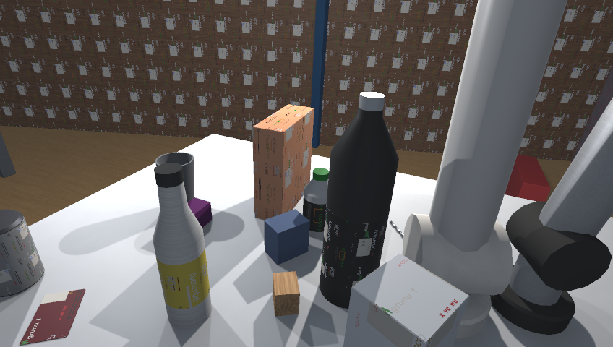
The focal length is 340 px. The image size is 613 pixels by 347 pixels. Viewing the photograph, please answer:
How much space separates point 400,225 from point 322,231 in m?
0.176

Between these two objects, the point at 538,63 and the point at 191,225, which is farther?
the point at 191,225

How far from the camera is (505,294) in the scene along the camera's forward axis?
50.3 centimetres

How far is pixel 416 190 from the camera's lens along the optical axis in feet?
2.778

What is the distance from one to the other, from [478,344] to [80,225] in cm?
71.3

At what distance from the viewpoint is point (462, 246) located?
1.429ft

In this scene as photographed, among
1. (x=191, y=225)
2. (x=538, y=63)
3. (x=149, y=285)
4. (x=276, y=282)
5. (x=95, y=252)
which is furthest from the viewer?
(x=95, y=252)

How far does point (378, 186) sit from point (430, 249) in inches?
4.34

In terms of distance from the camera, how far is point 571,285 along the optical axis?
45.2cm

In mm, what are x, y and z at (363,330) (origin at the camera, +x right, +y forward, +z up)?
(48, 292, -134)

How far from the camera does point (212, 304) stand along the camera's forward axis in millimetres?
506

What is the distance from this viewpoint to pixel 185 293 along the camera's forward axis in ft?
1.436

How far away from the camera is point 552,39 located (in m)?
0.340

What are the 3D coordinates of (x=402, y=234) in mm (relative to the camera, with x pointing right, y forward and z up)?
(189, 672, -120)

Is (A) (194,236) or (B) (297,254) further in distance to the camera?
(B) (297,254)

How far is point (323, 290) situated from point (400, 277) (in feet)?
0.823

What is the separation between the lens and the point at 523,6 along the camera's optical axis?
0.325 meters
